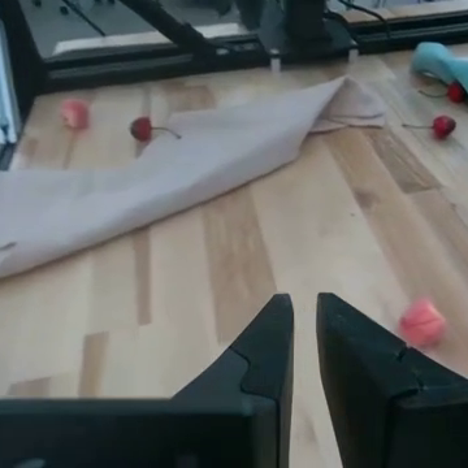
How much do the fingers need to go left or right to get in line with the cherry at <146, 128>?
Left 5.2 in
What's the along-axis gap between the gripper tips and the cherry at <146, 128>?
13.8 in
